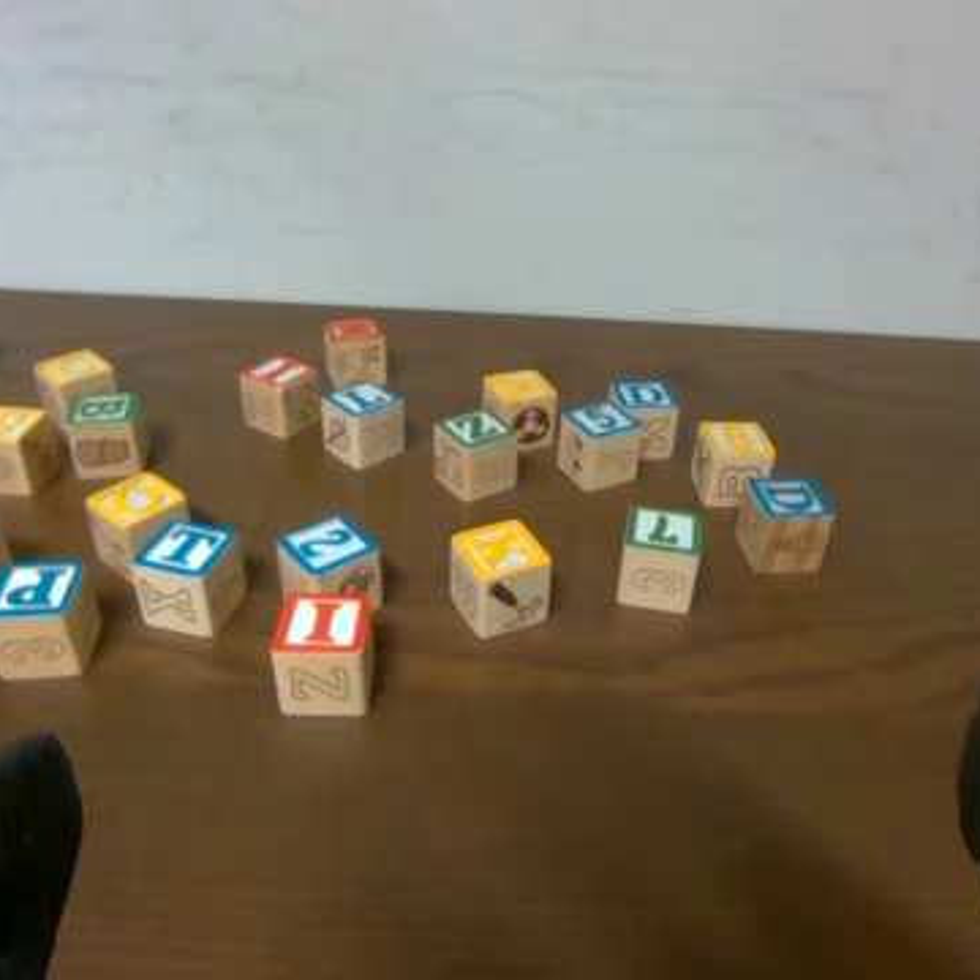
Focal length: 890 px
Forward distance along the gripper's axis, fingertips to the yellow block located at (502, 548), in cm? 22.5
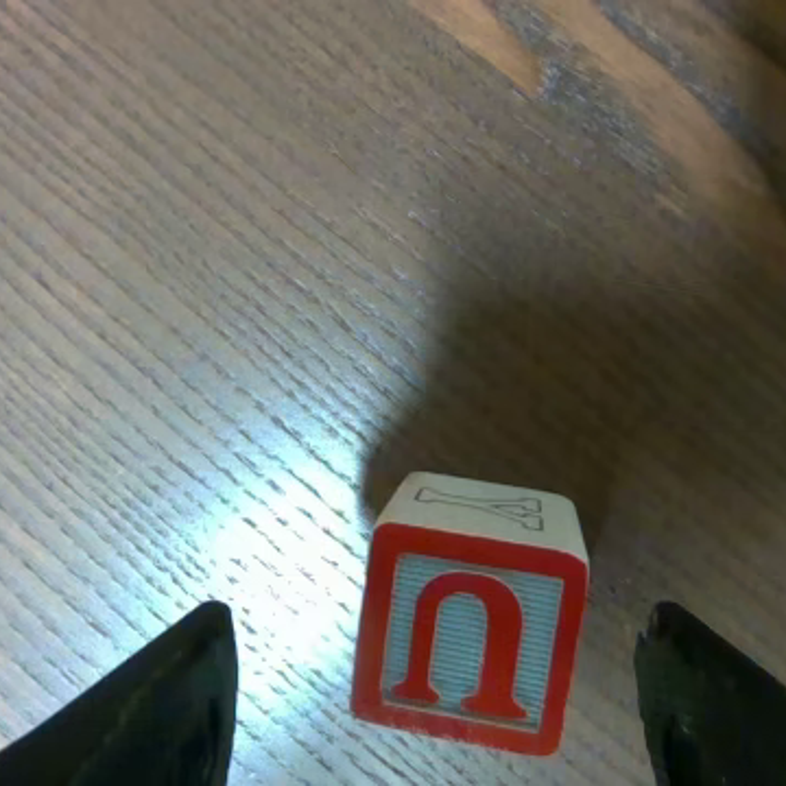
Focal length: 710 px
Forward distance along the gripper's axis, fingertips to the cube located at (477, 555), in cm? 0.5
